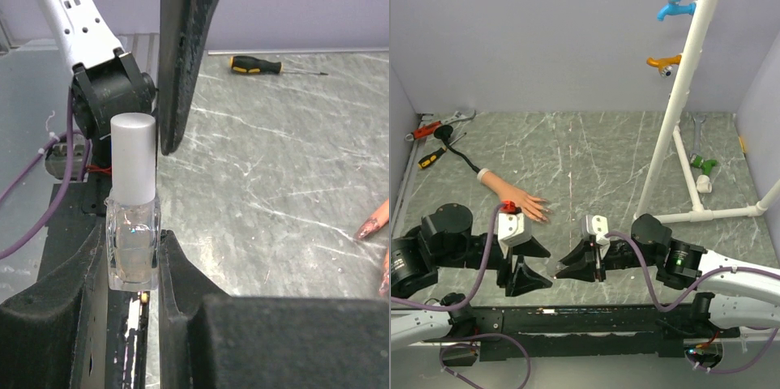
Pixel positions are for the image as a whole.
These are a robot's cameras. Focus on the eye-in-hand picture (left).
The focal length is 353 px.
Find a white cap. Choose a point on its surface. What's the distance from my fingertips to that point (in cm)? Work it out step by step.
Where the fingertips would meet: pixel (137, 237), depth ≈ 14.9 cm
White cap: pixel (133, 158), depth ≈ 11.5 cm
Forward = object depth - fingertip depth = 11.5 - 14.9 = -3.4 cm
Right of the fingertips ≈ 0.0 cm
Down from the fingertips ≈ -3.0 cm
Total distance = √(forward² + right² + down²) = √((-3.4)² + 0.0² + (-3.0)²) = 4.5 cm
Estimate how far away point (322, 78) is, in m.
0.563
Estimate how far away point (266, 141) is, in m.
0.494
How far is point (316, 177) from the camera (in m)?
0.454
